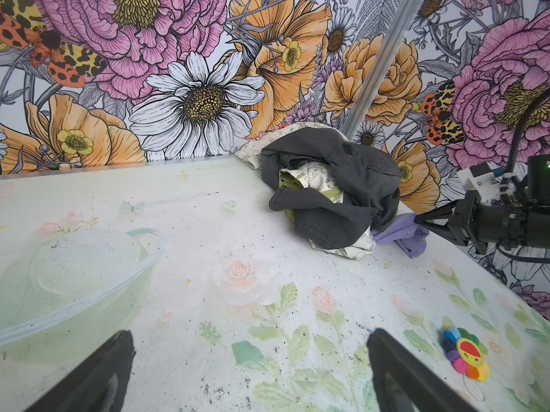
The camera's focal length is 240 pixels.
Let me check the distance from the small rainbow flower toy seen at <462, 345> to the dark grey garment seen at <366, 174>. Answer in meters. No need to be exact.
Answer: 0.32 m
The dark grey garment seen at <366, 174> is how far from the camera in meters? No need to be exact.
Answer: 0.52 m
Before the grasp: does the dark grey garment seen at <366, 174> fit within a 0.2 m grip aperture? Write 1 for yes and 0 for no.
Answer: 0
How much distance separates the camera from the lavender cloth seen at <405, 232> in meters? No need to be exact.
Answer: 0.51 m
